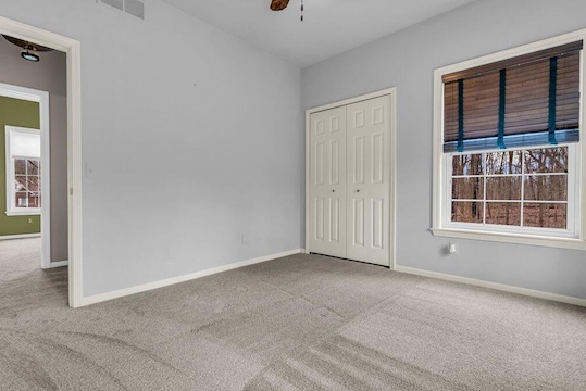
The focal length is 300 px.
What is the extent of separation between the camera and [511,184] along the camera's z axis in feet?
10.4

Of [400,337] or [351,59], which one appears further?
[351,59]

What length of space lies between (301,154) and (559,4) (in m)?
3.19

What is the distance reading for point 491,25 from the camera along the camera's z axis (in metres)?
3.10

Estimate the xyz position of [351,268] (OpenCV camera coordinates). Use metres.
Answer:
(0.74, 0.93, 3.86)

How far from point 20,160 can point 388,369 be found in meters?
7.62

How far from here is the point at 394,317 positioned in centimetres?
240

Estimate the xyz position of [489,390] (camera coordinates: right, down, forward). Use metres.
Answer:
(0.97, 0.97, 1.54)

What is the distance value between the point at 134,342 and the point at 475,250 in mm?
3242

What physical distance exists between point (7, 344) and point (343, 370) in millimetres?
2107

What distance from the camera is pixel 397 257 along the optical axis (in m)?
3.79

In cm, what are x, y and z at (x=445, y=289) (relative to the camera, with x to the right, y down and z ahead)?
(152, 94, 309)

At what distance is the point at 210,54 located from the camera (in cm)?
353

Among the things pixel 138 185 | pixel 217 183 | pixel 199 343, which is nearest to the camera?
pixel 199 343

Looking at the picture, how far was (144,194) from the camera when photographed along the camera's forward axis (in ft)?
9.61

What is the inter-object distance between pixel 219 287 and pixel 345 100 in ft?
9.75

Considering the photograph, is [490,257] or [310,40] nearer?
[490,257]

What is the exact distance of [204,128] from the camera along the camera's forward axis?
3.46m

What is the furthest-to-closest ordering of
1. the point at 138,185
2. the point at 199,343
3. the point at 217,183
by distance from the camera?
the point at 217,183 > the point at 138,185 > the point at 199,343

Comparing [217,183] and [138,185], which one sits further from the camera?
[217,183]

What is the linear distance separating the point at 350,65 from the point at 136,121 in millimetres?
2884

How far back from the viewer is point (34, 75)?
3807mm

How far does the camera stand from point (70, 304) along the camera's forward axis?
2488 mm
